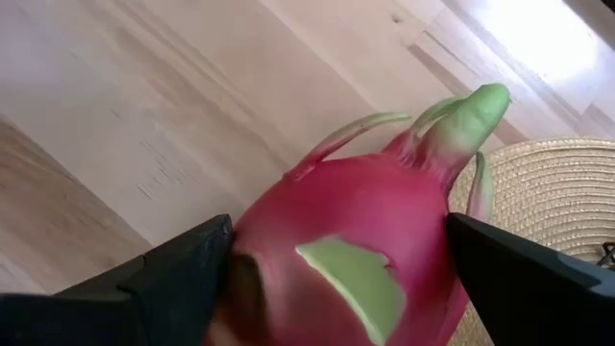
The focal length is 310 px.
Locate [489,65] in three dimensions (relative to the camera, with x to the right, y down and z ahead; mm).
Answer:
(96, -59, 170)

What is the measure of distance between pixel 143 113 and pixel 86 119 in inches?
0.88

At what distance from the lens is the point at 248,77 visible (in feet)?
0.474

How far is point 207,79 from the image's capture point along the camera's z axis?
0.462ft

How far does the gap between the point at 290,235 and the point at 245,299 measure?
0.022 meters

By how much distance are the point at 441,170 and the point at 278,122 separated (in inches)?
2.96

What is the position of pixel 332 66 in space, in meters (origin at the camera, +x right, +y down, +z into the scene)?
(0.009, -0.052, 0.153)

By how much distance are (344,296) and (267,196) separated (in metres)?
0.042

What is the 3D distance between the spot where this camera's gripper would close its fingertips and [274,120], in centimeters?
6.4

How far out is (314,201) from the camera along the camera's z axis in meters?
0.096

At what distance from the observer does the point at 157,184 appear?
0.438 feet

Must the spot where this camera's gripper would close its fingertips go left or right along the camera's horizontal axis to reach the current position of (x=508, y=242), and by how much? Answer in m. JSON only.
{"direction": "right", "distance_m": 0.040}

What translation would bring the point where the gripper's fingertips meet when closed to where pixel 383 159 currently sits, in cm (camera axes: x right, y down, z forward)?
(1.4, -2.4, 0.0)

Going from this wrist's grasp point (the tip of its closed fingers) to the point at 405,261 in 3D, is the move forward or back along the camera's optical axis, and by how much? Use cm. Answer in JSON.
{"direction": "back", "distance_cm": 1.8}

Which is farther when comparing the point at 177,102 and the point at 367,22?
the point at 367,22

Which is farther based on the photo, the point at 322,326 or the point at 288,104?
the point at 288,104

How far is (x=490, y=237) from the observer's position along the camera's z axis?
8.4 centimetres

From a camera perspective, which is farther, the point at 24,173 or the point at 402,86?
the point at 402,86

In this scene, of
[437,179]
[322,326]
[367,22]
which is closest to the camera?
[322,326]

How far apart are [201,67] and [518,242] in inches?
5.40

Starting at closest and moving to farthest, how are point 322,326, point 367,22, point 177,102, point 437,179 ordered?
point 322,326, point 437,179, point 177,102, point 367,22

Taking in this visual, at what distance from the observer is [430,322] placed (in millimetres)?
95

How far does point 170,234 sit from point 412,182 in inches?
4.00

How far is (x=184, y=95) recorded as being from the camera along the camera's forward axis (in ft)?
0.454

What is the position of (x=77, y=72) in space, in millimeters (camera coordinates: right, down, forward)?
(-100, -43, 130)

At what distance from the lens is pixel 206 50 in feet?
0.464

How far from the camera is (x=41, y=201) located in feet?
0.409
